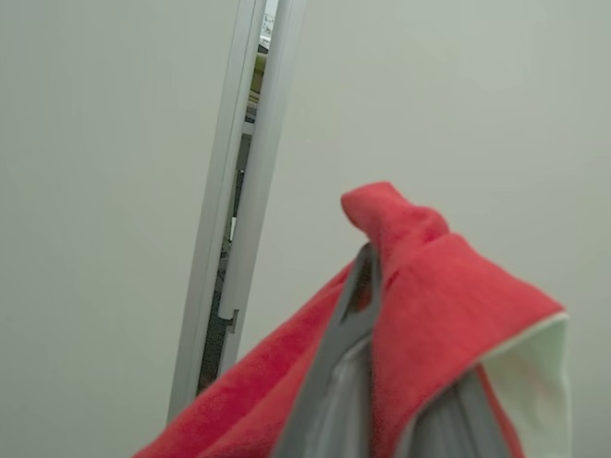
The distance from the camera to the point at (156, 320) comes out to 611 mm.
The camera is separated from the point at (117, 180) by 574 mm.
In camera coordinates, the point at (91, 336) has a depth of 593 mm.
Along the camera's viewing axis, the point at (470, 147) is 671 mm out.
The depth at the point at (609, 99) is 714 mm.
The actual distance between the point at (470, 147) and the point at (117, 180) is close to 483 mm.
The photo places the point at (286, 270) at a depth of 642 mm.
